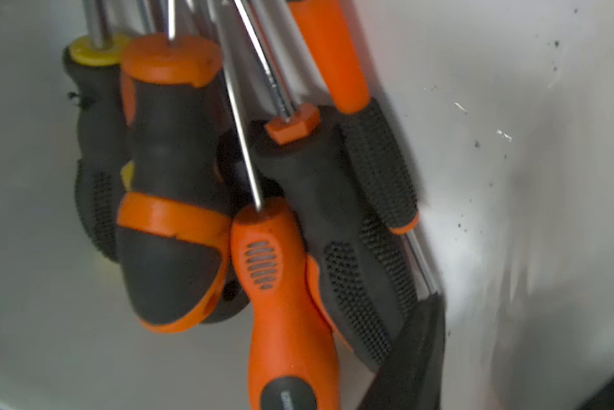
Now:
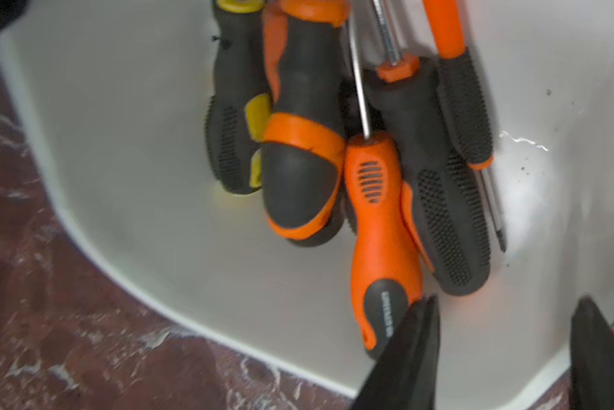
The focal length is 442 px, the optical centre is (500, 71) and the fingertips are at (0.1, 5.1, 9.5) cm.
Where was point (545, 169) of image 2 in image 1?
[483, 226]
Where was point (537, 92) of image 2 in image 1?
[465, 143]
